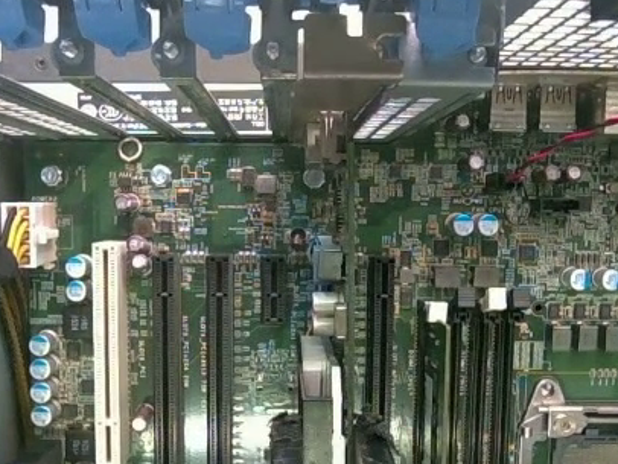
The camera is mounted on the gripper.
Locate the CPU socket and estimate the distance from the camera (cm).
column 608, row 449, 23.6 centimeters
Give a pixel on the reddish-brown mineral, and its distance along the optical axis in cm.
No reddish-brown mineral visible.
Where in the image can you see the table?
Not found.
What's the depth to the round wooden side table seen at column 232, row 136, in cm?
Not in the image.
